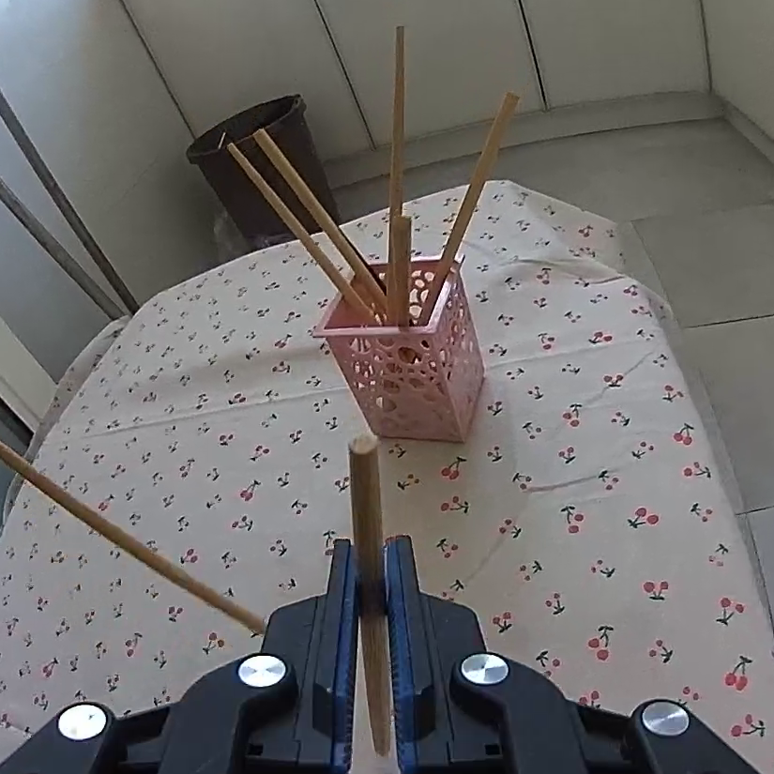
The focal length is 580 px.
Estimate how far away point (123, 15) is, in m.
0.967
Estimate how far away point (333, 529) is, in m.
0.375
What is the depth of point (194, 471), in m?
0.457
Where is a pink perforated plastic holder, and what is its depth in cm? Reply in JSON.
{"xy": [417, 379], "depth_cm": 35.4}
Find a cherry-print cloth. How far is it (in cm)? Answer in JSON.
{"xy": [583, 523], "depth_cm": 31.5}
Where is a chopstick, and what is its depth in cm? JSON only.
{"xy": [510, 99], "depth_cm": 28.7}
